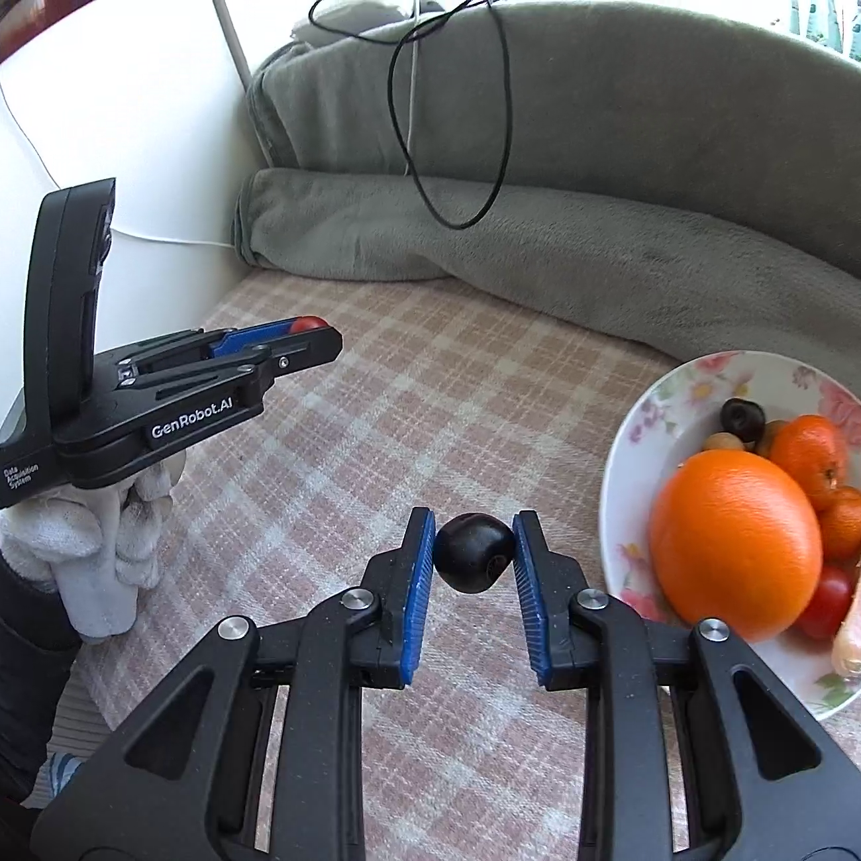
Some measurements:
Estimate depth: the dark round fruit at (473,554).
Depth: 10.8 cm.
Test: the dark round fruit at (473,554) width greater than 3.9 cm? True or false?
False.
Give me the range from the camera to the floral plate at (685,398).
17.5 cm.
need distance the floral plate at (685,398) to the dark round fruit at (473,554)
Roughly 13.0 cm.
